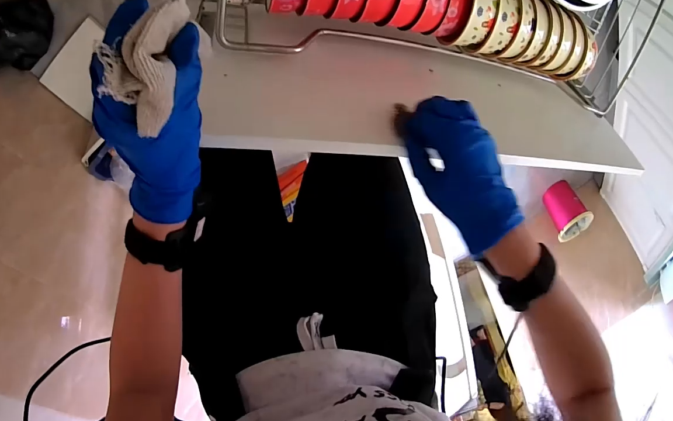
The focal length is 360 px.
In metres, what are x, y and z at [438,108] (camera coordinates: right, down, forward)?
(0.087, -0.083, 0.285)

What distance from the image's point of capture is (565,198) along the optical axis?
1.798 meters

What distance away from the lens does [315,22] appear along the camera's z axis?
15.56 inches

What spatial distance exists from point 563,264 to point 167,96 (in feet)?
7.438

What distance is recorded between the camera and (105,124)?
0.601ft

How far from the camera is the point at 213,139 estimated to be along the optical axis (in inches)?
11.62

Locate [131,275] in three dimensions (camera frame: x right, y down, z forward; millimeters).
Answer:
(-168, 59, 262)

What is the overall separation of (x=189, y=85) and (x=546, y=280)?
0.298 meters

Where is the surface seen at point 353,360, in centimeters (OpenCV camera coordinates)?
(2.0, 14.8, 33.4)

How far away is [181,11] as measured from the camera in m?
0.162

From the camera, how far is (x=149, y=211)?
24.4 cm

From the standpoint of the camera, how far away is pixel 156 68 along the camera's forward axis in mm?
158

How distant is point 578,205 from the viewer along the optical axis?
1.784 metres

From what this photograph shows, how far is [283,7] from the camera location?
0.336m
